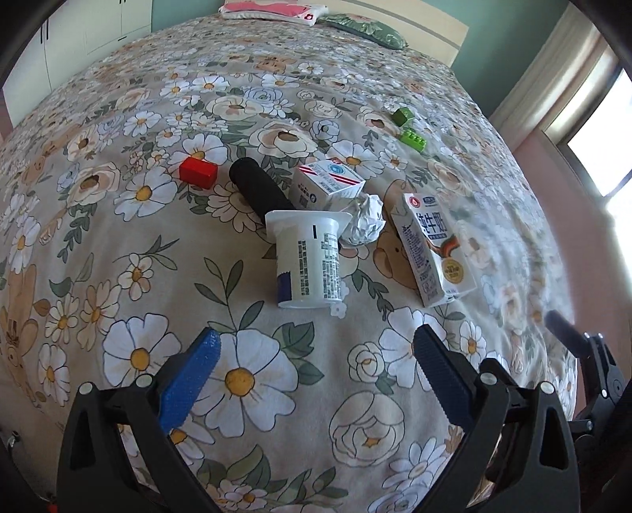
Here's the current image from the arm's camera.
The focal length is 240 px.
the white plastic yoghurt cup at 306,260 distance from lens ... 16 centimetres
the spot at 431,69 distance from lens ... 95 centimetres
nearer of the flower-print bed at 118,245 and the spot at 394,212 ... The flower-print bed at 118,245
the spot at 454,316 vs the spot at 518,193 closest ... The spot at 454,316
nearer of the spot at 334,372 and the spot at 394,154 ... The spot at 334,372
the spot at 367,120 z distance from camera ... 37 centimetres
